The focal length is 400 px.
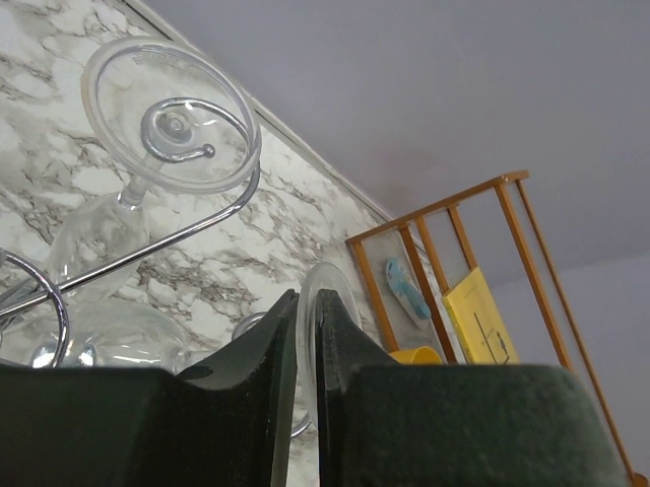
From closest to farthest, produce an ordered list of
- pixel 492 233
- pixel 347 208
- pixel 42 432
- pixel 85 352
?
pixel 42 432 < pixel 85 352 < pixel 347 208 < pixel 492 233

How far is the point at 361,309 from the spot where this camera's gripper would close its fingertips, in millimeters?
567

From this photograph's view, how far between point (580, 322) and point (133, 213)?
0.885 meters

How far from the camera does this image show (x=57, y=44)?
470 mm

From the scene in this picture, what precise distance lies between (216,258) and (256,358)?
18.68 inches

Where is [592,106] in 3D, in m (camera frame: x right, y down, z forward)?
(0.386, -0.209, 0.575)

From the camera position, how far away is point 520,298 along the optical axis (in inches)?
38.53

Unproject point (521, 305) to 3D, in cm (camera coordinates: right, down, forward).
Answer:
(47.2, 14.0, 96.9)

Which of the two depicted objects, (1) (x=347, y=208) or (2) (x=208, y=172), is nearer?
(2) (x=208, y=172)

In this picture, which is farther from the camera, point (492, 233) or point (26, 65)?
point (492, 233)

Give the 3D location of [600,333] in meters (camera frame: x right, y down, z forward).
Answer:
(0.561, 0.174, 0.812)

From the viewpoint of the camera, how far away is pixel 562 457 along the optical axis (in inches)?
1.15

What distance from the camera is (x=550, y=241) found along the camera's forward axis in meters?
0.849

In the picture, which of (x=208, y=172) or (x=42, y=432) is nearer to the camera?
(x=42, y=432)

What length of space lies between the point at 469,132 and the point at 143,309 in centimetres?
55.6

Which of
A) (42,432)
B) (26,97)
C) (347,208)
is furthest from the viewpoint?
(347,208)

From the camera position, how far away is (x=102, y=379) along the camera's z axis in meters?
0.033

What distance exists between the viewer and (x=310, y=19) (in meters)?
0.551

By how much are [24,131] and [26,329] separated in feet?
0.693

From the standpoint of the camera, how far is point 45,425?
31 mm

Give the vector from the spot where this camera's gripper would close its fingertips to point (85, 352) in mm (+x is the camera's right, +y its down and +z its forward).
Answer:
(-238, 86, 248)

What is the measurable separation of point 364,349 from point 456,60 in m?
0.578

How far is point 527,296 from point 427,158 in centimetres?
48.4

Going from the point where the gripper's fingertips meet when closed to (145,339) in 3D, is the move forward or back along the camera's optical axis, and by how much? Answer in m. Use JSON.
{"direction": "forward", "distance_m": 0.293}

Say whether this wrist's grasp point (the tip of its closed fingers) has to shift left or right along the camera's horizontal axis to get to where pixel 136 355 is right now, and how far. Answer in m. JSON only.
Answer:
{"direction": "left", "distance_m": 0.201}

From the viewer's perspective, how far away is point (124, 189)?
471 millimetres

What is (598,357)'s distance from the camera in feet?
2.601
